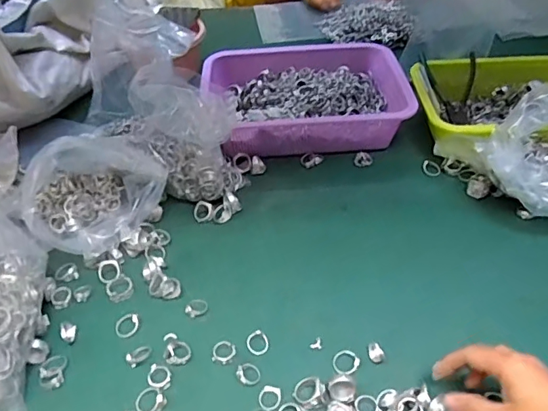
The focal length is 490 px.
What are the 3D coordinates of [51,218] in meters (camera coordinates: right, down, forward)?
(-0.276, 0.017, 0.607)

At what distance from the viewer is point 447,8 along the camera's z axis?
1.13 meters

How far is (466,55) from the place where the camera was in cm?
78.8

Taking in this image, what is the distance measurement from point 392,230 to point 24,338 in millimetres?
426

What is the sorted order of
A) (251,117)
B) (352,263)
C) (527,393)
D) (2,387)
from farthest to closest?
1. (251,117)
2. (352,263)
3. (2,387)
4. (527,393)

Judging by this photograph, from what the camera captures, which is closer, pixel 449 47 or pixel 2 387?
pixel 2 387

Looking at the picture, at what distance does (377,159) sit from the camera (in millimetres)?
706

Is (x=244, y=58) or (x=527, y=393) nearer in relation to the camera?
(x=527, y=393)

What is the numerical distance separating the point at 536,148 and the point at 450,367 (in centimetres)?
35.5

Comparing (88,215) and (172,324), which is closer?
(172,324)

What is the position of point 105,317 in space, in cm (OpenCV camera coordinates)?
(-18.1, 12.0, 52.4)

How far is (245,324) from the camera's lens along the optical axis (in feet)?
1.68

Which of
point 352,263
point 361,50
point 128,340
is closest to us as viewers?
point 128,340

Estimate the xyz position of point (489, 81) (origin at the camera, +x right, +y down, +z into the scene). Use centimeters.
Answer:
(38.1, -22.0, 86.8)

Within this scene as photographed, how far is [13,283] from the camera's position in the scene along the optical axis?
0.50 meters

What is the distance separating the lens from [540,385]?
1.126ft

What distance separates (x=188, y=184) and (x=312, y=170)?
0.18 metres

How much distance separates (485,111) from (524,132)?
194 millimetres

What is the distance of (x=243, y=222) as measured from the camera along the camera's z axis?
62.7 centimetres

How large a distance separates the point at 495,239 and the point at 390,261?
13.7 centimetres

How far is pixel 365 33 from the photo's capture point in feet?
3.24

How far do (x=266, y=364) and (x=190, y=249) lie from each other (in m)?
0.18

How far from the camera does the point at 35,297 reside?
1.643ft
